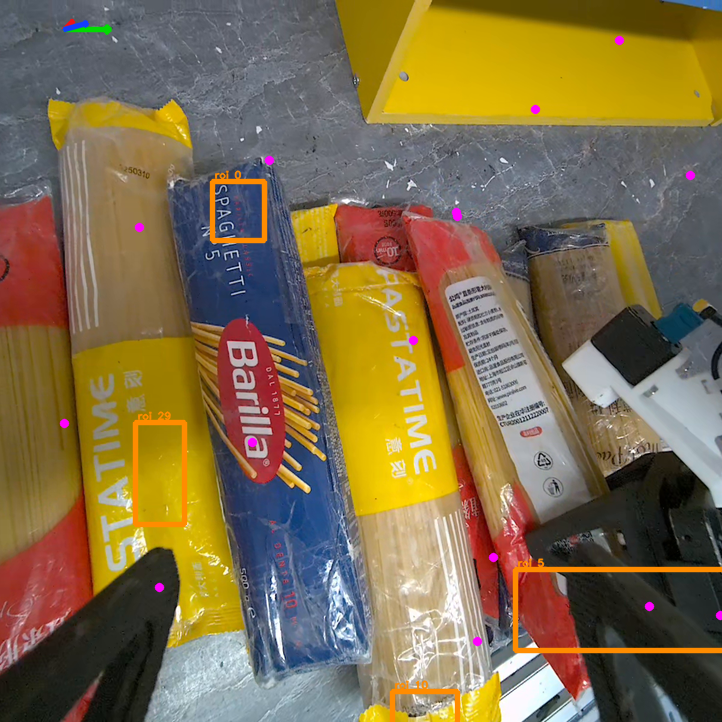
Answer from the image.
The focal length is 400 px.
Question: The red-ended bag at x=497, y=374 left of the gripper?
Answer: no

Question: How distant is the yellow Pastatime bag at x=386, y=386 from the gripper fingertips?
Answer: 6.4 inches

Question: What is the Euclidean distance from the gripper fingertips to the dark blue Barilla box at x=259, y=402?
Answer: 5.4 inches

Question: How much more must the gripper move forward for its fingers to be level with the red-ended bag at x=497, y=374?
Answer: 6.4 inches

